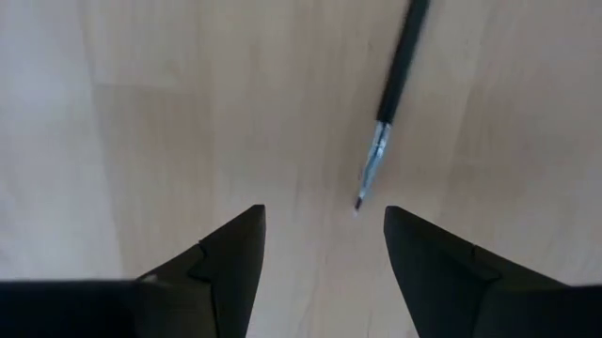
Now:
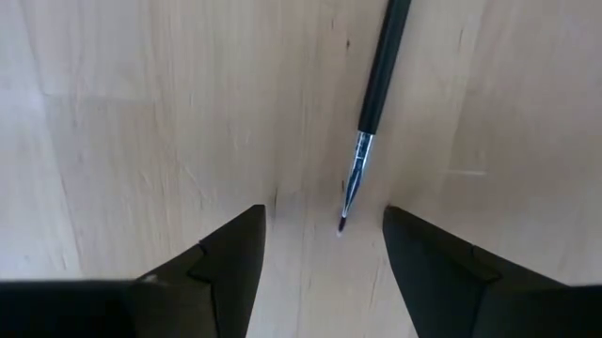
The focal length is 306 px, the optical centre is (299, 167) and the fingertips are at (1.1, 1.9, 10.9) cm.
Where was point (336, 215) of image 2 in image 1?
[353, 198]
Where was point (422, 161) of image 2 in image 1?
[431, 149]
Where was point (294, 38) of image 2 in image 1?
[323, 39]
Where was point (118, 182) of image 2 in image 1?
[157, 167]
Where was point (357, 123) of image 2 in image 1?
[376, 114]
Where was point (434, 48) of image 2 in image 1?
[444, 50]
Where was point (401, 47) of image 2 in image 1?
[417, 48]
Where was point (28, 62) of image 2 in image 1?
[84, 56]
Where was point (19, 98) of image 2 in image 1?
[73, 87]
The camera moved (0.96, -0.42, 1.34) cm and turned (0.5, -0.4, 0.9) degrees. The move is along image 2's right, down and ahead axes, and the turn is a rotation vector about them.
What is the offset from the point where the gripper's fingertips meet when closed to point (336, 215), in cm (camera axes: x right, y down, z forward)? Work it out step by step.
Same point in image 1: (353, 198)
Lens distortion: small
Corrected for the turn = (353, 198) rotated by (-0.5, 0.4, -0.9) degrees = (356, 200)
Disparity in x = 356 − 336 = 20 px
Pixels from centre = 356 − 299 = 57 px
Depth = (focal length × move right − pixels from centre × move ahead) ÷ disparity = (306 × 0.96 − 57 × 1.34) ÷ 20 = (293.76 − 76.38) ÷ 20 = 217.38 ÷ 20 = 10.9 cm
Right of the camera = (x − centre x) × depth ÷ focal length = (336 − 299) × 10.9 ÷ 306 = 1.3 cm
Down from the camera = (y − centre y) × depth ÷ focal length = (215 − 167) × 10.9 ÷ 306 = 1.7 cm
From the fingertips = (right, down, depth) − fingertips = (1.3, 1.7, 10.9) − (1.1, 1.9, 10.9) = (0.2, -0.2, 0.0) cm
Between the fingers? yes
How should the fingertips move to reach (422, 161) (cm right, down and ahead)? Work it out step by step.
Same point in image 1: (431, 149)
Lens distortion: small
Corrected for the turn = (431, 149) rotated by (-0.5, 0.4, -0.9) degrees = (433, 150)
Disparity in x = 433 − 422 = 11 px
Pixels from centre = 433 − 299 = 134 px
Depth = (focal length × move right − pixels from centre × move ahead) ÷ disparity = (306 × 0.96 − 134 × 1.34) ÷ 11 = (293.76 − 179.56) ÷ 11 = 114.2 ÷ 11 = 10.4 cm
Right of the camera = (x − centre x) × depth ÷ focal length = (422 − 299) × 10.4 ÷ 306 = 4.2 cm
Down from the camera = (y − centre y) × depth ÷ focal length = (161 − 167) × 10.4 ÷ 306 = -0.2 cm
From the fingertips = (right, down, depth) − fingertips = (4.2, -0.2, 10.4) − (1.1, 1.9, 10.9) = (3.1, -2.1, -0.5) cm
Between the fingers? no
